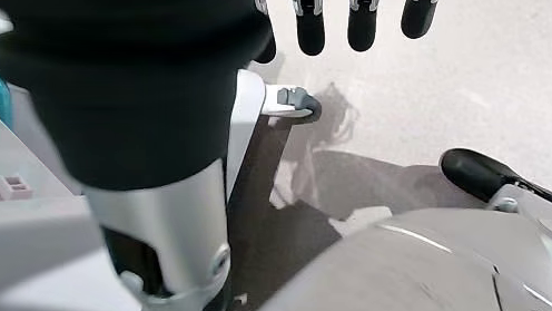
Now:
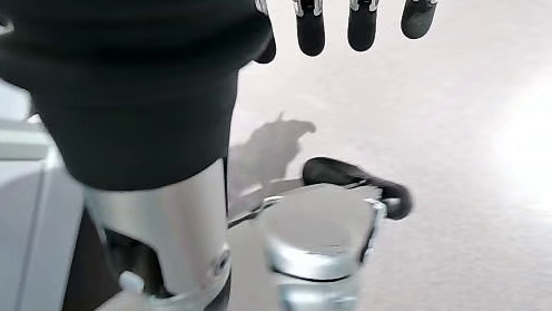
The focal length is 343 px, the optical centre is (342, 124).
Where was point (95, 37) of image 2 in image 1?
on the gripper
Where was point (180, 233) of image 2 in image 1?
on the gripper
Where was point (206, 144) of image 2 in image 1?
on the gripper
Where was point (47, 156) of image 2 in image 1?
hidden
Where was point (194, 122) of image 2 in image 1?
on the gripper
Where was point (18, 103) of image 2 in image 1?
hidden
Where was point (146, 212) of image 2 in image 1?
on the gripper
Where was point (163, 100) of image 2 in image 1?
on the gripper
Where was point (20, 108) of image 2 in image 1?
hidden
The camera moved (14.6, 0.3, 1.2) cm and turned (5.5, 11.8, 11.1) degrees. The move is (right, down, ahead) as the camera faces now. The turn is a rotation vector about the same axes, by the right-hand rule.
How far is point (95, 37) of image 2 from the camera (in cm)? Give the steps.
In image 1: it moves with the camera, so can't triangulate
Depth by eye ≈ 4.5 cm
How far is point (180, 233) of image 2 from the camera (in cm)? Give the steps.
In image 1: it moves with the camera, so can't triangulate
Depth by eye ≈ 7.0 cm
